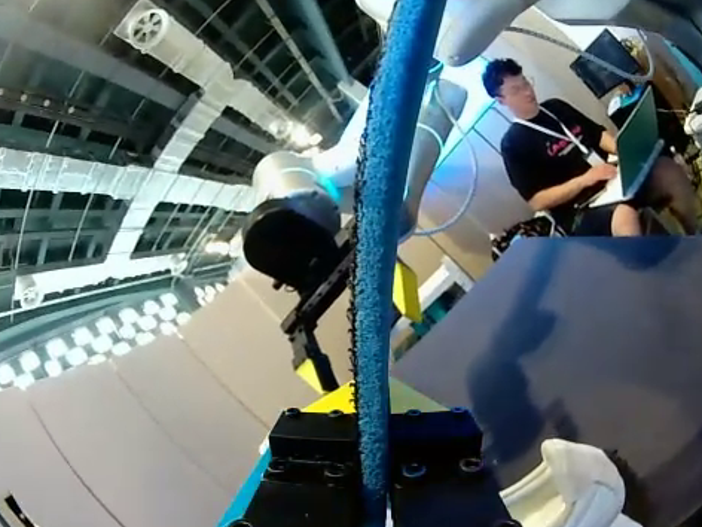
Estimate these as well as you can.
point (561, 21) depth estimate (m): 0.34
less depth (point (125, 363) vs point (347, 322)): point (125, 363)
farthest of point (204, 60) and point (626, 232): point (204, 60)
